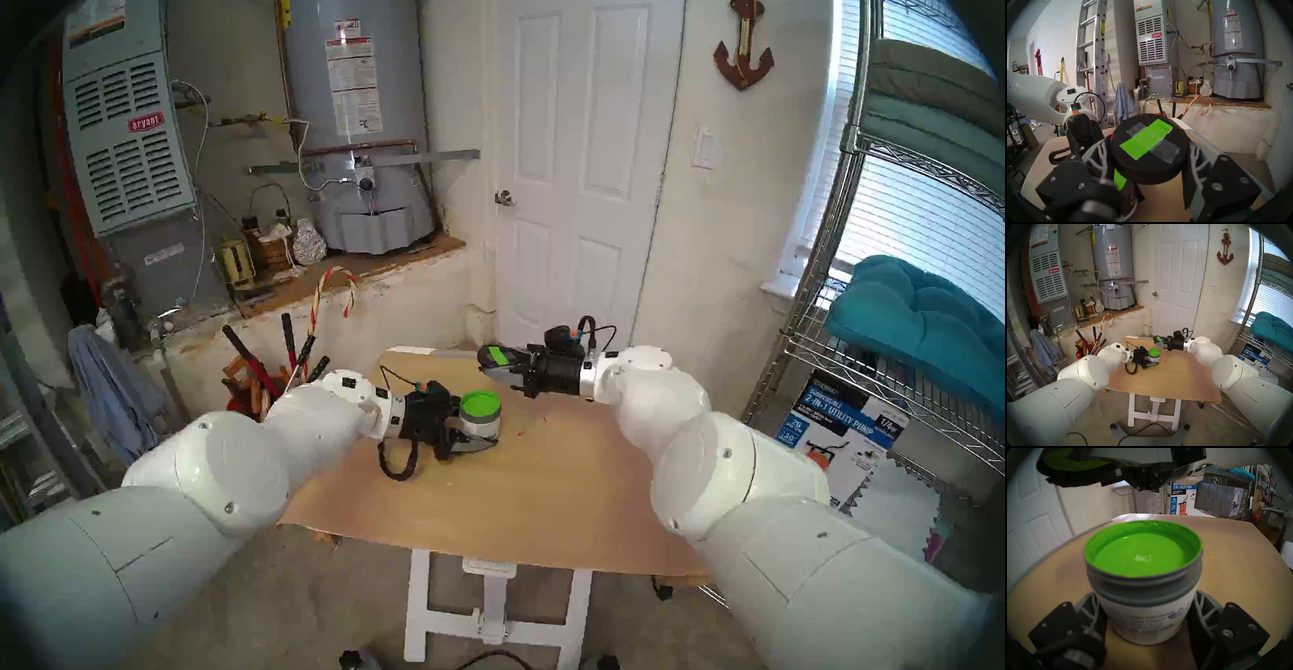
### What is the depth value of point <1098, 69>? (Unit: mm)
around 1137 millimetres

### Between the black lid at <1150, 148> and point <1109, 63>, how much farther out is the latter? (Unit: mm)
around 1349 millimetres

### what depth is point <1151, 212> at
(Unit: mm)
around 139 millimetres

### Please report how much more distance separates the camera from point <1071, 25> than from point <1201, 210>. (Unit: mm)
around 1470 millimetres

